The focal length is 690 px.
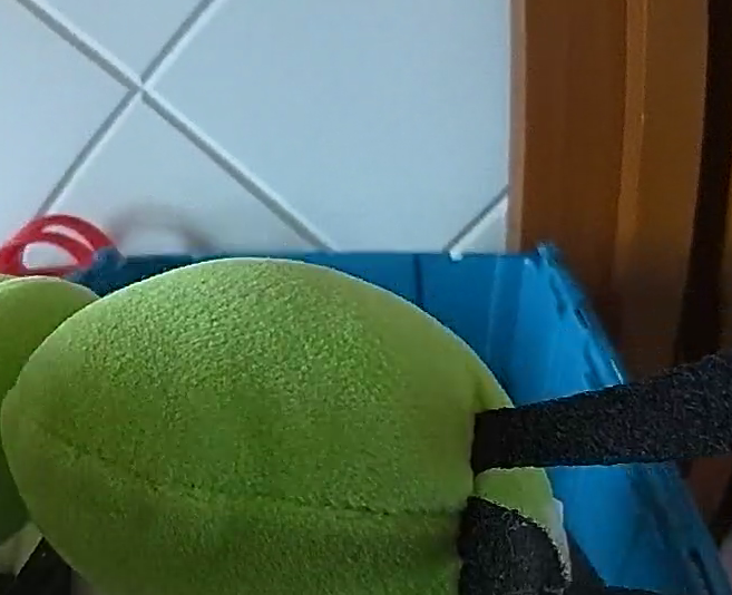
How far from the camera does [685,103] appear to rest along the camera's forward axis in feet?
2.19

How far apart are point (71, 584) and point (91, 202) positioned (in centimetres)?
79.4

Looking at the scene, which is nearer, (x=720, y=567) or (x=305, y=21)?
(x=720, y=567)

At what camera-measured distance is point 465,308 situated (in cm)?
60.2

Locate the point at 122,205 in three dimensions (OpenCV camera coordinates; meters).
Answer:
(-0.303, -0.118, 0.819)

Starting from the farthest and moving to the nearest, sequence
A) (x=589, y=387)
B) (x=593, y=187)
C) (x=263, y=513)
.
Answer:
(x=593, y=187), (x=589, y=387), (x=263, y=513)

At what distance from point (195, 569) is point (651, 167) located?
716 millimetres

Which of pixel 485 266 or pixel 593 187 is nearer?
pixel 485 266

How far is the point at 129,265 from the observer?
601mm

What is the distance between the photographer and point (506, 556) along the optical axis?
0.267ft

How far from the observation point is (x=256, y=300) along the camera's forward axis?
0.327ft

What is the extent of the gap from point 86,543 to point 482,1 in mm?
802

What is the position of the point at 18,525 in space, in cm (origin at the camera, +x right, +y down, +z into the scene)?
(-5.7, 3.7, 9.8)

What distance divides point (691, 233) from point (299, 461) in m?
0.75

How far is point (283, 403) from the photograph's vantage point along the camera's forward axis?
0.09m

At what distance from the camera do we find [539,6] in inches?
26.02

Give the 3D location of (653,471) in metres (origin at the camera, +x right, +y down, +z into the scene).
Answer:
(0.130, 0.076, 0.283)

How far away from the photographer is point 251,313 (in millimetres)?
97

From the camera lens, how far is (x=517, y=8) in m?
0.68

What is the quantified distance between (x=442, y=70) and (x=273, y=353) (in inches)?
29.89

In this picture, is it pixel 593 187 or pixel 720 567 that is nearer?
pixel 720 567

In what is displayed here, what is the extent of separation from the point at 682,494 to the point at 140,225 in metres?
0.72

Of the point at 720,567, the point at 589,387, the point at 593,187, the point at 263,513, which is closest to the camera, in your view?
the point at 263,513
